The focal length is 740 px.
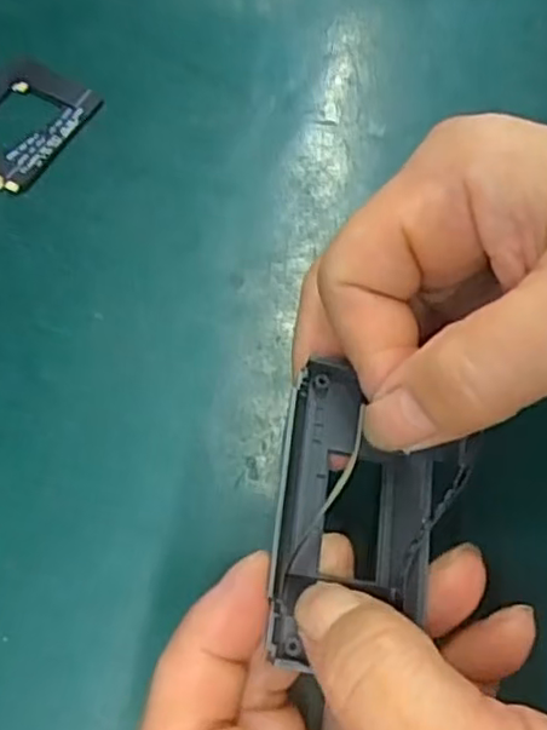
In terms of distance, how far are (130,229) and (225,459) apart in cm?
9.5

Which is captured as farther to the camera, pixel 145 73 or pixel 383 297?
pixel 145 73

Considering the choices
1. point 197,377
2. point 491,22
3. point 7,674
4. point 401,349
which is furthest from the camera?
point 491,22

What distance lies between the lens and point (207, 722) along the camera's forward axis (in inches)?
5.77

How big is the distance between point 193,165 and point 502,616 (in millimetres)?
197

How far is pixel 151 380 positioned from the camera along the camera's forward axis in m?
0.244

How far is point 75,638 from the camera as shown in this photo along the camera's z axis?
20.8 cm

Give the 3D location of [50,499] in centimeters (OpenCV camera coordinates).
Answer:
(-6.7, 4.1, 22.5)

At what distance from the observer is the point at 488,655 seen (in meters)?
0.171

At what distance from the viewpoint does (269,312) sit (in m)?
0.257

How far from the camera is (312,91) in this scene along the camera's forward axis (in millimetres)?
303

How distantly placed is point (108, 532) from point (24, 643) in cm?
3.7

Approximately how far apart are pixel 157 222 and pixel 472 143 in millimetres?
140

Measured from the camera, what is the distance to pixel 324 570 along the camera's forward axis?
0.179 metres

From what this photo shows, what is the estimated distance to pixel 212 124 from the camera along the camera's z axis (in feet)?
0.971

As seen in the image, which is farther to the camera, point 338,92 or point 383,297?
point 338,92

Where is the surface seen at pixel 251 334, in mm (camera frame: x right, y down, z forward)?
(-7, -10, 253)

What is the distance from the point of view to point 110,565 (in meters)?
0.217

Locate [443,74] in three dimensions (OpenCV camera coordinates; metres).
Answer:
(0.071, -0.120, 0.310)

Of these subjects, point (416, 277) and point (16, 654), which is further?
point (16, 654)

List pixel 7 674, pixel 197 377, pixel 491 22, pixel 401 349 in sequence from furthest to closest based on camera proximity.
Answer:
pixel 491 22 → pixel 197 377 → pixel 7 674 → pixel 401 349

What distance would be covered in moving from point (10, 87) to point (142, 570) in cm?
19.7

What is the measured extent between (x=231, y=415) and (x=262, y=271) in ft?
0.185
